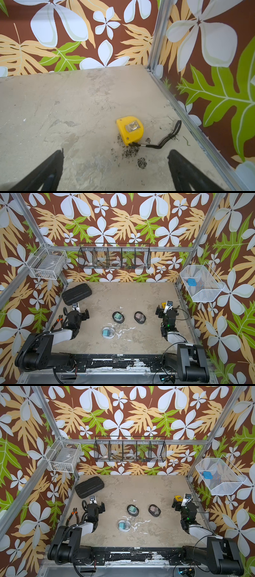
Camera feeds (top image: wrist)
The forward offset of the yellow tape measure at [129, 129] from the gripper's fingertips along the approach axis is 12cm.
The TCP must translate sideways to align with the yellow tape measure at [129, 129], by 3cm to the right.
